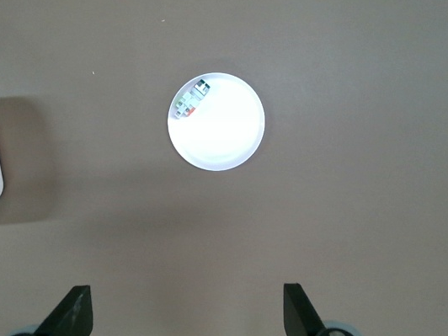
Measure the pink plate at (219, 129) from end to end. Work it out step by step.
True size ≈ 18.5 cm
Edges: (216, 72), (216, 170)
Size in the image = 170 − 72 = 98 px
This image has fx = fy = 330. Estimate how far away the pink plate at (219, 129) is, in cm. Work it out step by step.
Depth = focal length × true size / size in the image = 330 × 18.5 / 98 = 62.3 cm
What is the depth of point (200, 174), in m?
0.653
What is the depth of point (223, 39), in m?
0.612
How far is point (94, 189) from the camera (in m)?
0.667
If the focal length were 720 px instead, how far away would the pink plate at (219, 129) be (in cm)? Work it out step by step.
Depth = focal length × true size / size in the image = 720 × 18.5 / 98 = 135.9 cm
